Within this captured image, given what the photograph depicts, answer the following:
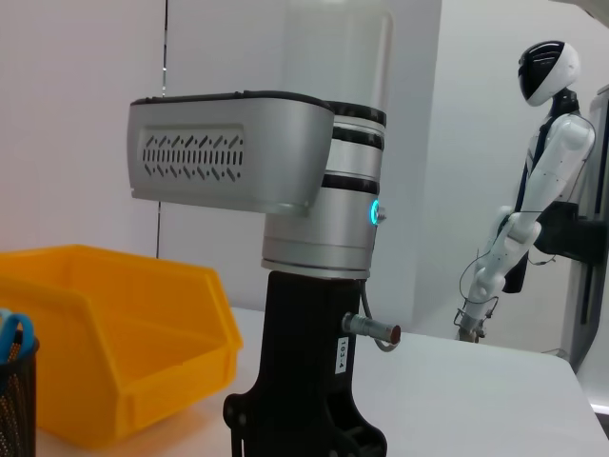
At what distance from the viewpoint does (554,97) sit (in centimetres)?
192.0

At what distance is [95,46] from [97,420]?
0.49m

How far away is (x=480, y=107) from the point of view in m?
2.22

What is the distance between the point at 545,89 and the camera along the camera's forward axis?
1897mm

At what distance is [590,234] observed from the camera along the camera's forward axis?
6.163 ft

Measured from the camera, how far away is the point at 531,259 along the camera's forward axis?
7.435ft

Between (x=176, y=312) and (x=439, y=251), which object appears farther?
(x=439, y=251)

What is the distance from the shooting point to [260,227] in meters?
0.86

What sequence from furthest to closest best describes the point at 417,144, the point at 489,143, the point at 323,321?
the point at 489,143 → the point at 417,144 → the point at 323,321

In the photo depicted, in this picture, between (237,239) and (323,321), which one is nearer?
(323,321)

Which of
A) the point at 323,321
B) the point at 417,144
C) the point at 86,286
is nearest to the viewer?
the point at 323,321

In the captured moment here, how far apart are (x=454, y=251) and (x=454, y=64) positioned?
727 mm

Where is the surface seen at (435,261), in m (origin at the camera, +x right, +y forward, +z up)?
(0.551, 2.346, -0.121)

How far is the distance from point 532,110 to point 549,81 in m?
0.30

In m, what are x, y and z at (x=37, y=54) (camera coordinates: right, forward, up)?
(-0.281, 0.632, 0.191)

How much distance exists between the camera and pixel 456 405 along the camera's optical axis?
555mm

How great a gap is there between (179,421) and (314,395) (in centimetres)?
24.6

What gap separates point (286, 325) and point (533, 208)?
166.9 cm

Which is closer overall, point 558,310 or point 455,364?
point 455,364

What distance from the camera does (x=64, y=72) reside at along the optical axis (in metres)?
0.67

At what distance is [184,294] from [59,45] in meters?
0.35

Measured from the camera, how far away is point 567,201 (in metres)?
1.93

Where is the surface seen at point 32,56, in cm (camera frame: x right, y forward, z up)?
(-28.4, 62.6, 18.7)
